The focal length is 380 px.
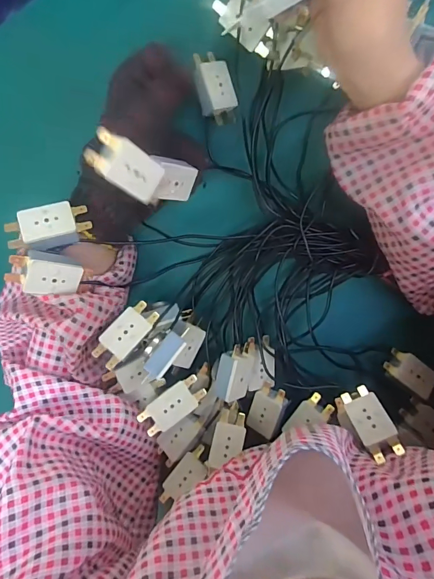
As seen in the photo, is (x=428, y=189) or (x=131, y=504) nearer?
(x=428, y=189)

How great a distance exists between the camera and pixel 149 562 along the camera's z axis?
0.23m

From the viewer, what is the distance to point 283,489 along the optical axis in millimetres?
268

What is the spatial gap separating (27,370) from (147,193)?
18.3 cm

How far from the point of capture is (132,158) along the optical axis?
0.809ft

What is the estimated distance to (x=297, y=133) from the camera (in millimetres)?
345

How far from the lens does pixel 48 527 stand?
10.08 inches

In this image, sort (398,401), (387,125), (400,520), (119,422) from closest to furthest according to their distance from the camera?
1. (400,520)
2. (387,125)
3. (119,422)
4. (398,401)

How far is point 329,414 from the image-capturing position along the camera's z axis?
1.100ft

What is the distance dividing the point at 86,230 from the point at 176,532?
0.22m

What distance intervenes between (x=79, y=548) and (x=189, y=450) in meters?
0.12

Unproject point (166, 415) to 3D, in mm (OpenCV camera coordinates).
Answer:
(-43, 108, 325)

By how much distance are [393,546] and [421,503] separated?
0.087 feet

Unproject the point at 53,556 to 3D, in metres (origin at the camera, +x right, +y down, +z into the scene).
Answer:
(-0.101, 0.166, 0.236)

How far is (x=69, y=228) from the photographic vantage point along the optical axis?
0.930 ft

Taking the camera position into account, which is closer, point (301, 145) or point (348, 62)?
point (348, 62)

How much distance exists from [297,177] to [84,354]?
0.822 feet

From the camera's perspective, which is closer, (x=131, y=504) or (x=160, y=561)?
(x=160, y=561)

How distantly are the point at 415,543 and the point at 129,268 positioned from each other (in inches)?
10.87

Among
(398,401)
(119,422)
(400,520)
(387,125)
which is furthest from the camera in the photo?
(398,401)

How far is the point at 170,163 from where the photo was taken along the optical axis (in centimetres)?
28.2

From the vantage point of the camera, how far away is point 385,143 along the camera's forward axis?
0.26 m

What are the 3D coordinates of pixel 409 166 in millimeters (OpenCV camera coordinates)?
(132, -85, 261)
